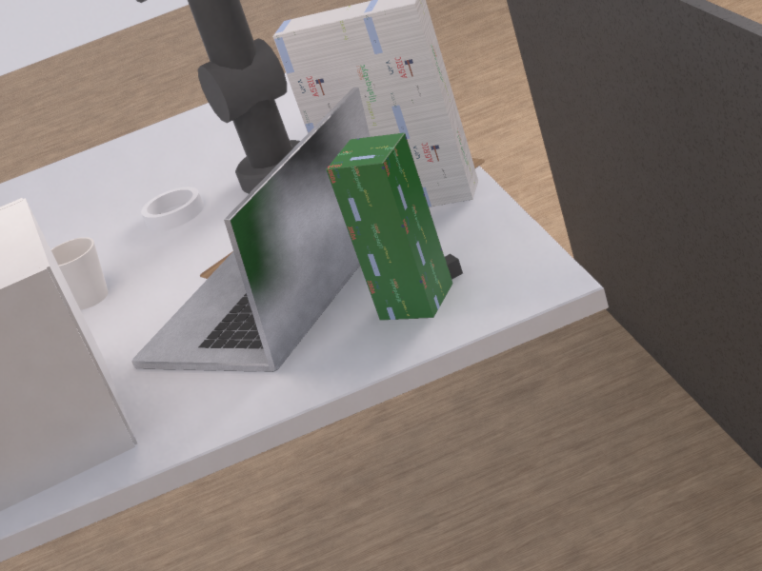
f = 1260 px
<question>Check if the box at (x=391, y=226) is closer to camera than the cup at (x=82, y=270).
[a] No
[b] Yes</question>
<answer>b</answer>
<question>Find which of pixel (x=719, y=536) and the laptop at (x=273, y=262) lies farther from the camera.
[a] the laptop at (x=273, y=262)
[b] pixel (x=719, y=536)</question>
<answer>b</answer>
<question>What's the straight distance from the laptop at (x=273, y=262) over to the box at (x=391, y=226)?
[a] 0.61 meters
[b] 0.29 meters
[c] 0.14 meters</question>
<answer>c</answer>
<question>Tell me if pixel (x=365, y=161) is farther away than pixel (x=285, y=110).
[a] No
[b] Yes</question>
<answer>a</answer>
